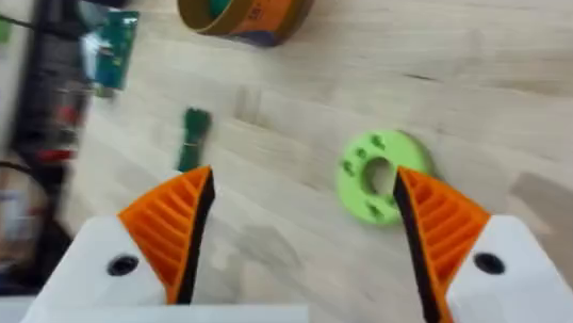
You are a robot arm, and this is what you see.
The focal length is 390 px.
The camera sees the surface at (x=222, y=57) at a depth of 54 cm.
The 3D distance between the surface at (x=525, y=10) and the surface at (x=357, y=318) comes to 29 cm.
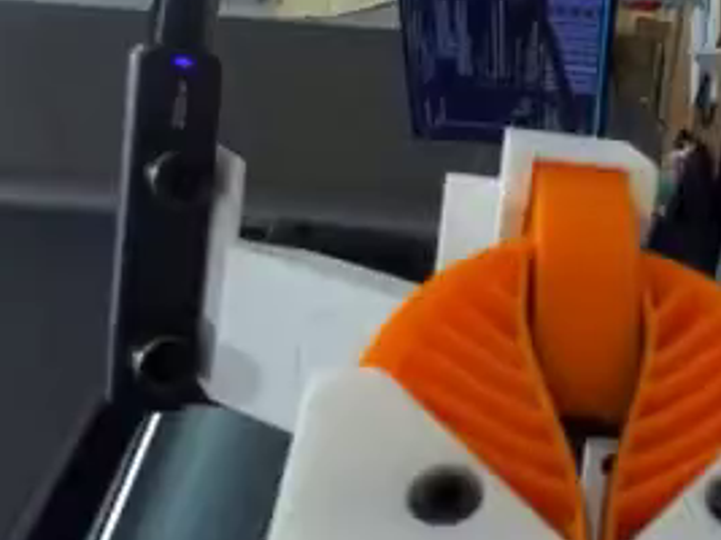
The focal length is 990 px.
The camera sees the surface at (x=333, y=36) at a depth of 205 cm.
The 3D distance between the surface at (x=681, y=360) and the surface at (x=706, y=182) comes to 97 cm.
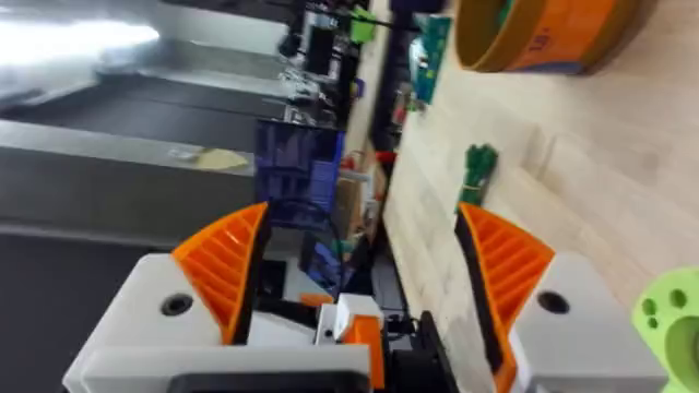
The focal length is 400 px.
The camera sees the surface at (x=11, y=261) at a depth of 217 cm.
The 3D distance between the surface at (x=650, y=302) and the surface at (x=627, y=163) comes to 9 cm.
